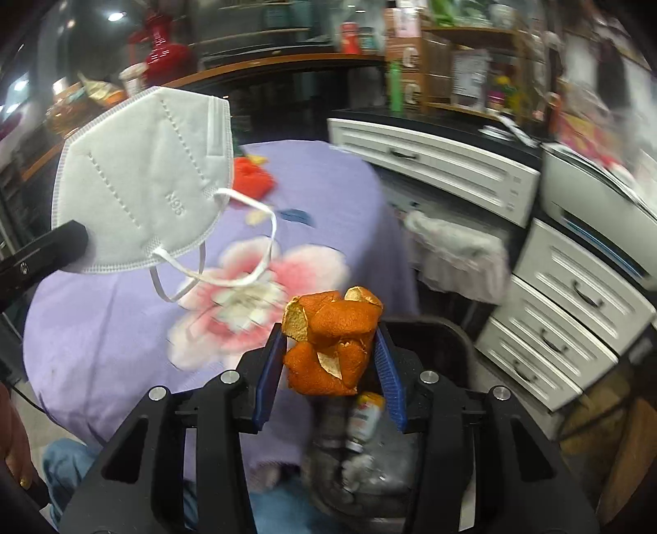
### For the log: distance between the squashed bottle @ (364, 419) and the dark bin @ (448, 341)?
It's about 0.258 meters.

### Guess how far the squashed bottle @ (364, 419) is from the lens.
I'd say 0.455 meters.

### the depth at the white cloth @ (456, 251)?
0.632 meters or so.

